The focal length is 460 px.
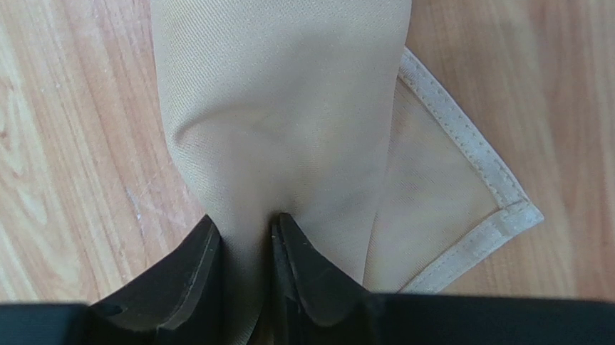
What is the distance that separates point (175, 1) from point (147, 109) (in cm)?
4.7

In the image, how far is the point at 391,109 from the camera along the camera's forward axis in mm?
144

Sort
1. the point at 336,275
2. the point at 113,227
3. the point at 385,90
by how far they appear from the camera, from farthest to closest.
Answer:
the point at 113,227, the point at 385,90, the point at 336,275

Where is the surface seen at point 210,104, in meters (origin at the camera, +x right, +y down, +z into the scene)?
(-0.026, -0.018, 0.118)

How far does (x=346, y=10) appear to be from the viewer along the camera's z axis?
0.119 metres

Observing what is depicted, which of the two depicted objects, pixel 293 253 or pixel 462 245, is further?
pixel 462 245

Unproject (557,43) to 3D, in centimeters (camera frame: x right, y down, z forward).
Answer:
(7.4, -3.9, 14.8)

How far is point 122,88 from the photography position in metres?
0.147

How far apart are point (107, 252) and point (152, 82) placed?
0.066 m

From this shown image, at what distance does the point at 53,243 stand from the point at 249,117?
0.319ft

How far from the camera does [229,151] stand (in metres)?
0.122

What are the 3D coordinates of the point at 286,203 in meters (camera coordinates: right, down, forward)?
(-0.007, 0.009, 0.137)

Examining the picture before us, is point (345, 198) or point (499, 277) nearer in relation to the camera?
point (345, 198)

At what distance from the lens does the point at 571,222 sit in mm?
164

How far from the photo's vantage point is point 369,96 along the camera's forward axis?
0.133m

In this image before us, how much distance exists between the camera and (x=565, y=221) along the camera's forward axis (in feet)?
0.537

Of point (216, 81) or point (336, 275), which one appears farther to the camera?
point (216, 81)

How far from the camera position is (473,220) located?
160 millimetres

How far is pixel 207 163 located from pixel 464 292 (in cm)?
10.6

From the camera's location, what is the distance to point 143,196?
0.518 ft

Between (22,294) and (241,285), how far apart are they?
0.335 feet

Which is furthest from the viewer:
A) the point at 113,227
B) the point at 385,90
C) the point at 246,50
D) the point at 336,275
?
the point at 113,227

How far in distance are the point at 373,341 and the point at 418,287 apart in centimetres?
13.7
